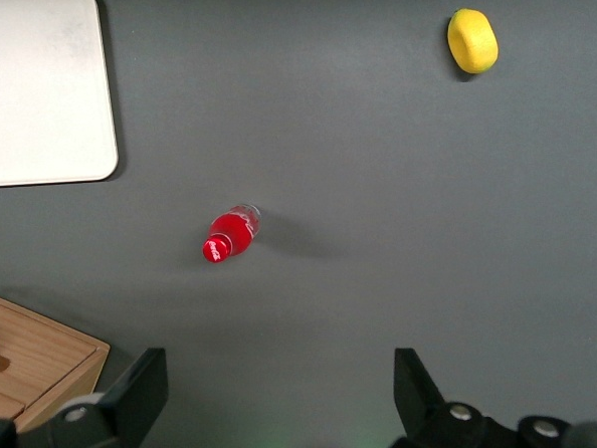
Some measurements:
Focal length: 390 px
the spot at pixel (169, 81) z-depth: 0.55 m
the spot at pixel (416, 1) distance from viewpoint: 0.53 m
estimated 3D distance, the spot at pixel (416, 1) to the spot at pixel (488, 380): 0.59 m
depth reading for the spot at pixel (308, 248): 0.59 m
the spot at pixel (230, 122) z-depth: 0.56 m
the spot at pixel (174, 161) / the spot at pixel (308, 248) distance: 0.24 m
the spot at pixel (488, 380) depth: 0.62 m
